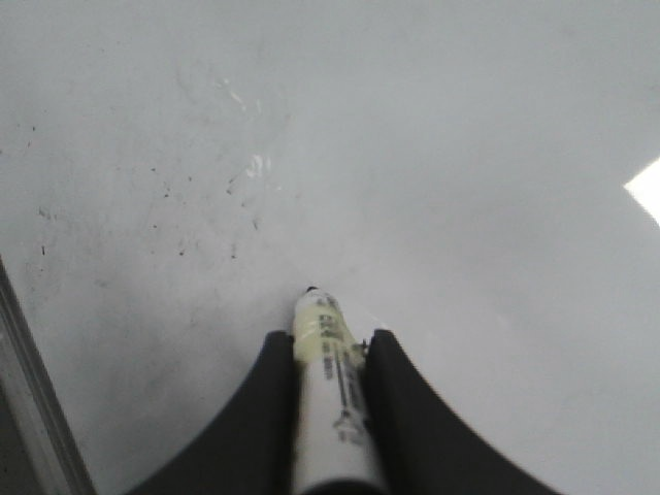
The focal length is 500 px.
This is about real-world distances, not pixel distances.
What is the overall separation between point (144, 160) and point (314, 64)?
82 millimetres

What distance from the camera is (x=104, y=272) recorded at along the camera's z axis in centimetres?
21.3

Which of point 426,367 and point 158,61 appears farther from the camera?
point 158,61

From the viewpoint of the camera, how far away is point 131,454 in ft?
0.649

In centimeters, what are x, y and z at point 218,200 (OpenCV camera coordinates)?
(-4.7, -1.5, 20.6)

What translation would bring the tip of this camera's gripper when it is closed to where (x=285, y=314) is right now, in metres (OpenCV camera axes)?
(-0.019, -0.002, 0.075)

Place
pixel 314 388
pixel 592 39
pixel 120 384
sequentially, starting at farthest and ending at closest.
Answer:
pixel 120 384
pixel 592 39
pixel 314 388

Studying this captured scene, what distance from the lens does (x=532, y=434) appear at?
0.166 metres

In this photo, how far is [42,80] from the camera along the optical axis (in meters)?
0.237

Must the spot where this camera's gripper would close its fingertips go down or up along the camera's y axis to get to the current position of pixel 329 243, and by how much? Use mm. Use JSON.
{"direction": "up", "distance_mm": 29}

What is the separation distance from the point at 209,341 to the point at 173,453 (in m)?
0.043

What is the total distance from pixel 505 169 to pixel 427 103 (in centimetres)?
3.9

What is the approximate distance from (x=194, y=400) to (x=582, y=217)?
0.512ft

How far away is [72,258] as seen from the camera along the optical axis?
0.217 m

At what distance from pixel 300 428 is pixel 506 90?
15.2 cm

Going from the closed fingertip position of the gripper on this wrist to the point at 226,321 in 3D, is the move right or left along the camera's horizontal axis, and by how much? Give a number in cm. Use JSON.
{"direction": "left", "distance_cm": 4.3}

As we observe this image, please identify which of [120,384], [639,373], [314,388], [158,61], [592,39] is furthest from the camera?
[158,61]

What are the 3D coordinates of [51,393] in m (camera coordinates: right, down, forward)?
(-0.116, 0.064, 0.209)

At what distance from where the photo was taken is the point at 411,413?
0.080m

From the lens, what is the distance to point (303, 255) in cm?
19.4

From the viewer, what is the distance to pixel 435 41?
195 mm

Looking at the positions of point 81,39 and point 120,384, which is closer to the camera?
point 120,384

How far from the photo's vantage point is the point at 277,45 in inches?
8.32

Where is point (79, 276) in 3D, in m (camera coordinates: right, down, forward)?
(-0.107, 0.017, 0.215)

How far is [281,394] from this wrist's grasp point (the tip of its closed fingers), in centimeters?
3.3

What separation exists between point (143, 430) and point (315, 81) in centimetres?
15.3
